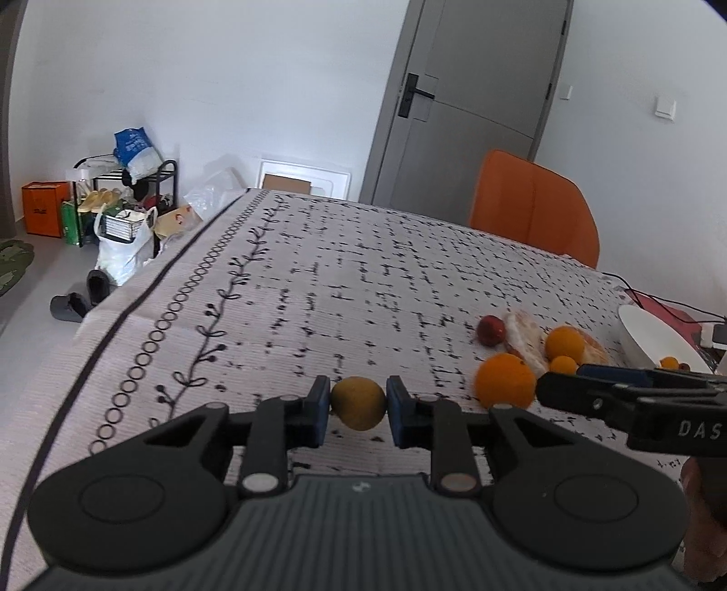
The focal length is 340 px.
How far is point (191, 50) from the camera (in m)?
1.20
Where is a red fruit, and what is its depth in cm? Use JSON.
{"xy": [490, 331], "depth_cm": 26.0}
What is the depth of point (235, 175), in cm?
160.1
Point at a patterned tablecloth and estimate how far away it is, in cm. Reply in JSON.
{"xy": [346, 290], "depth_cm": 28.3}
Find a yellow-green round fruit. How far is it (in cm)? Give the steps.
Location: (359, 402)
Edges: (358, 377), (358, 431)
Size in the image = 431 - 377 = 54 px
Actual size ≈ 2.2 cm
Distance = focal length · actual size / size in the image = 340 · 2.2 / 54 = 13.9 cm
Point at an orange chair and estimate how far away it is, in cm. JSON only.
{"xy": [534, 208], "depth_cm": 82.5}
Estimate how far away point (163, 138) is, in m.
1.44
